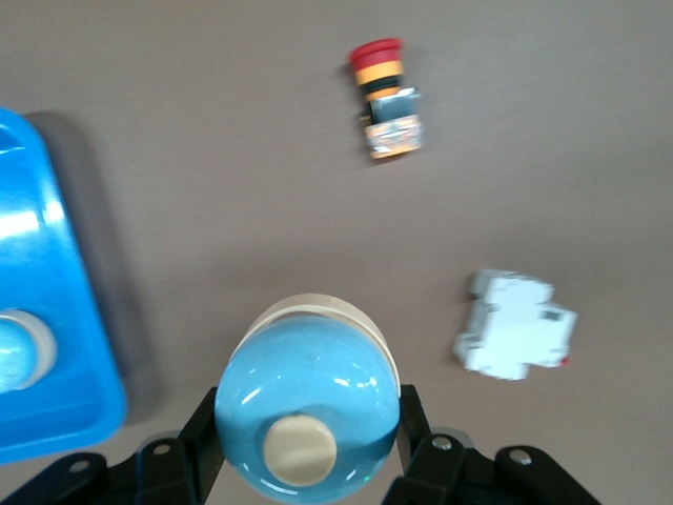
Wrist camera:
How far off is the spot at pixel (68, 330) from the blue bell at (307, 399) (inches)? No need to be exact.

Around 12 in, point to point.

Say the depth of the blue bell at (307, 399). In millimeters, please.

Looks like 111 mm.

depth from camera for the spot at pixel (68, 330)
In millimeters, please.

Roughly 338 mm.

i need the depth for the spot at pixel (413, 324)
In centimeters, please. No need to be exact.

The spot at pixel (413, 324) sits about 34 cm away.

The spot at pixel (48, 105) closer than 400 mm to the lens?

Yes.

